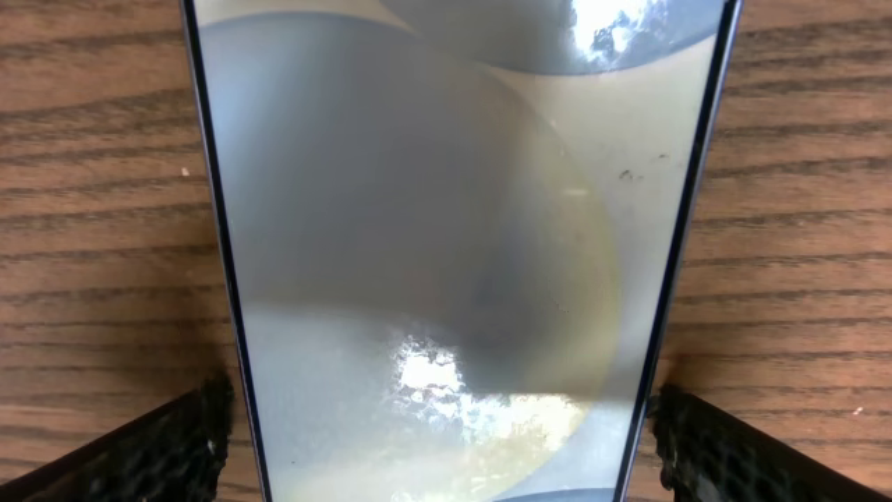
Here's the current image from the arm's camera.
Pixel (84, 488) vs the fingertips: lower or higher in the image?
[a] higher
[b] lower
b
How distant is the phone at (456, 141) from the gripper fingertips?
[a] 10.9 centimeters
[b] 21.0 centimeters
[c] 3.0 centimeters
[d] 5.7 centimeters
d
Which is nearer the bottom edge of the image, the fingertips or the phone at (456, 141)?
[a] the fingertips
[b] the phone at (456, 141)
a
